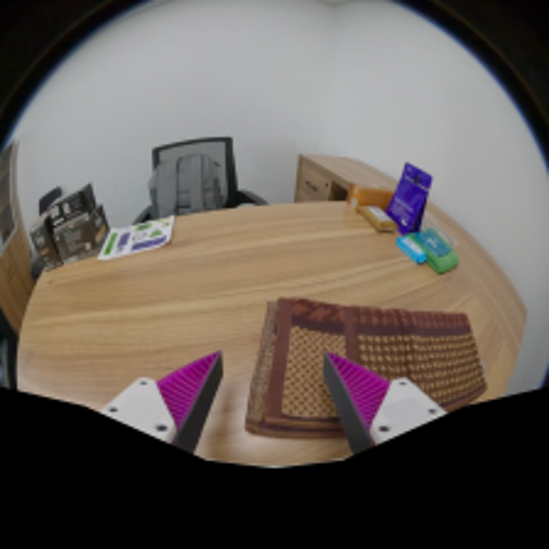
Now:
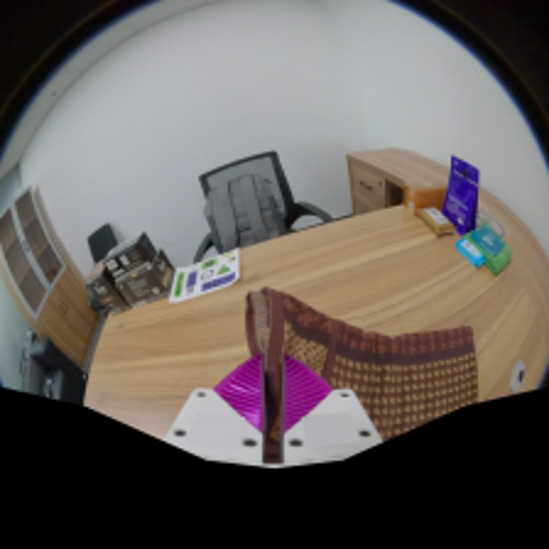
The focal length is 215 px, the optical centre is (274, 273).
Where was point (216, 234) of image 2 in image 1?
[156, 207]
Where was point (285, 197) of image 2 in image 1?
[230, 182]
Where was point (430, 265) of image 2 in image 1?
[366, 253]
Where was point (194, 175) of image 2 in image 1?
[148, 148]
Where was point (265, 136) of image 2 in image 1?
[226, 123]
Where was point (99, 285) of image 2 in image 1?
[39, 234]
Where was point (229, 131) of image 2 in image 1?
[193, 112]
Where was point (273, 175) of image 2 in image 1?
[223, 159]
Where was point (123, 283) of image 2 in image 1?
[60, 233]
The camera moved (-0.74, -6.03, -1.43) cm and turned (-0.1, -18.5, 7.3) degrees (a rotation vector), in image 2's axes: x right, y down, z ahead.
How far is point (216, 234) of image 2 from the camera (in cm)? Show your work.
Same point in image 1: (156, 207)
Lens distortion: too large to triangulate
Estimated depth ≈ 92.9 cm
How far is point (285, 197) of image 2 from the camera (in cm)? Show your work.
Same point in image 1: (230, 182)
Lens distortion: too large to triangulate
Estimated depth ≈ 101.1 cm
